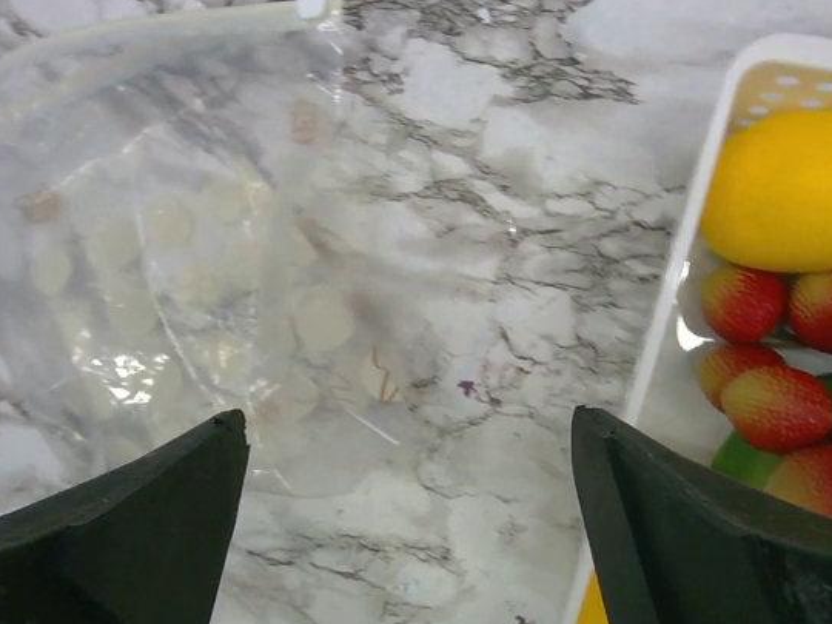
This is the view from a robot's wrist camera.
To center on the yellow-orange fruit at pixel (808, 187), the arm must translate right.
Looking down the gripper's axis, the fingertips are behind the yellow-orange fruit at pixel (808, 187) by 10 centimetres.
